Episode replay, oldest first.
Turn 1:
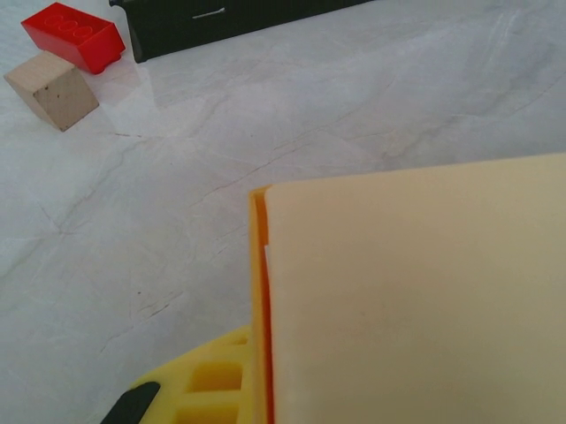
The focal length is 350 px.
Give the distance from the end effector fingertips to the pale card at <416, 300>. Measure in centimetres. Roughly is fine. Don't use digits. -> Five centimetres.
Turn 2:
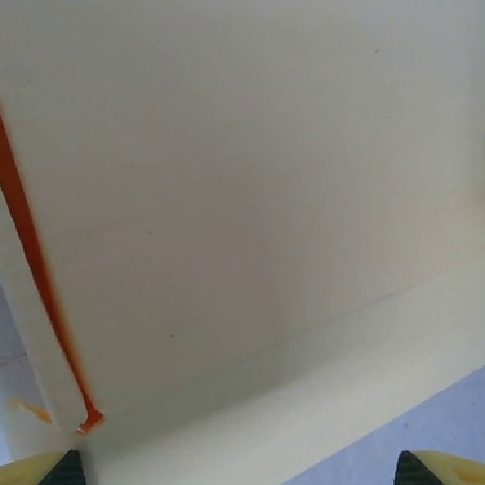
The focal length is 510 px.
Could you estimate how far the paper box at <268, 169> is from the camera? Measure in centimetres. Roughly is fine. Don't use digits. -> Ten centimetres.
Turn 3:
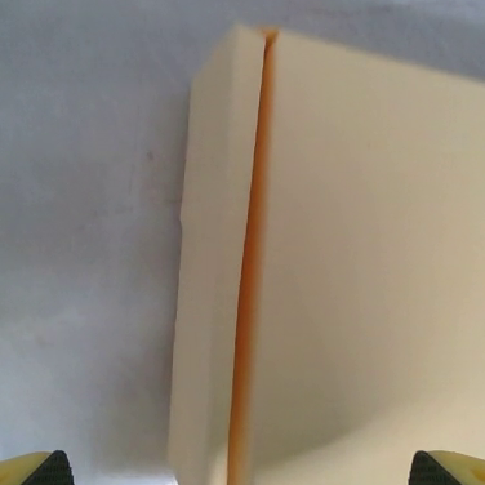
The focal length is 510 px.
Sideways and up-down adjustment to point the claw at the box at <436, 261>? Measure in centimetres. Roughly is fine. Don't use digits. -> Right four centimetres, up three centimetres.
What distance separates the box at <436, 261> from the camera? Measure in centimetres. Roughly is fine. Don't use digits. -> Eleven centimetres.
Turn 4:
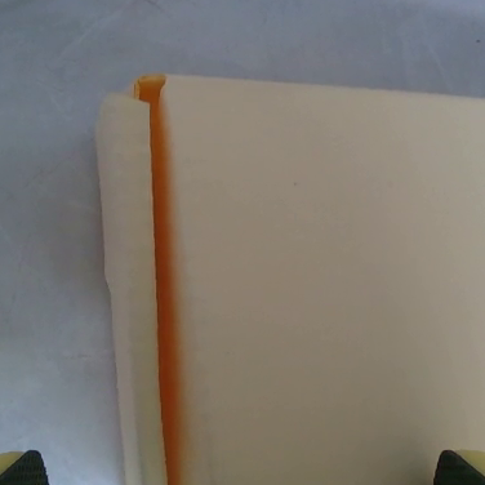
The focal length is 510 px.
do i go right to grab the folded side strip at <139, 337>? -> No.
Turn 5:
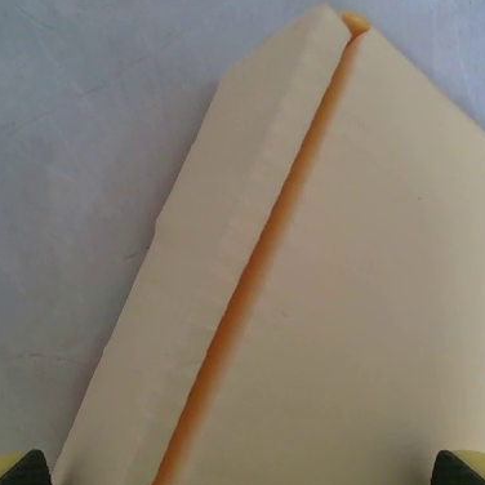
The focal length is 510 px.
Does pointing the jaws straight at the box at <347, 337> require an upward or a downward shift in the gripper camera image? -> Up.
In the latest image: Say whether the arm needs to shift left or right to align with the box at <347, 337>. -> Right.
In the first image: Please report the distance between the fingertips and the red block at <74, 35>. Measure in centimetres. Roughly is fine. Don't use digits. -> Twenty-five centimetres.
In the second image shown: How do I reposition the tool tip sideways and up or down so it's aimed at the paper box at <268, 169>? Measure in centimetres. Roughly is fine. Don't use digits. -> Right one centimetre, up five centimetres.
